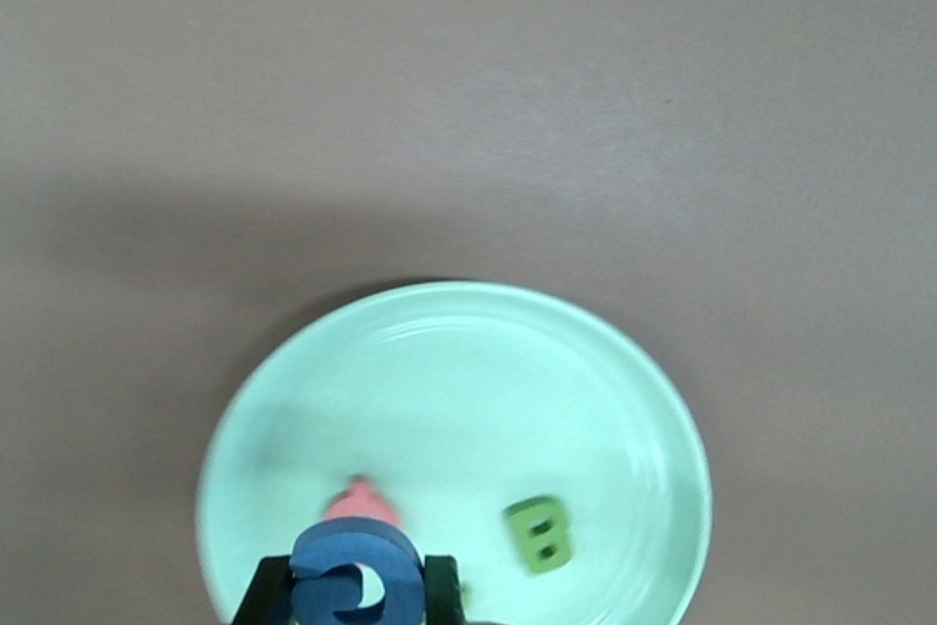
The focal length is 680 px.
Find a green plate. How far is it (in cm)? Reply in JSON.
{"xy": [479, 397], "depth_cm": 27.1}
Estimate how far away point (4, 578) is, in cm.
29.4
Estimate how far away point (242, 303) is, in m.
0.267
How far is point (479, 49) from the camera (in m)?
0.244
